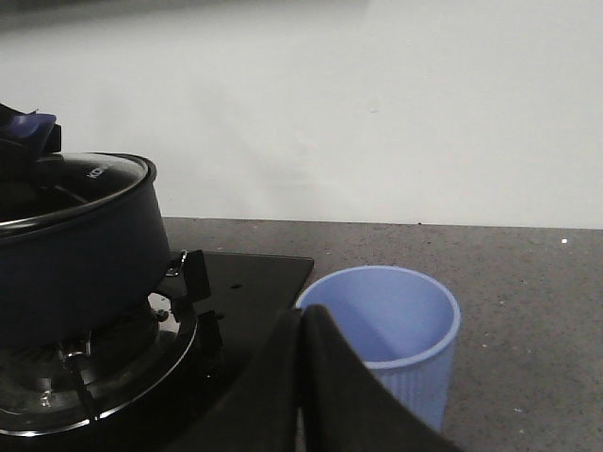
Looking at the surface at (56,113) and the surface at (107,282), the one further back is the surface at (56,113).
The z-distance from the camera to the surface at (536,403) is 298 mm.
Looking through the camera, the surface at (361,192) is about 550 mm away.
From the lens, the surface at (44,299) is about 291 mm away.
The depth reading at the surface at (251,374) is 74 mm.
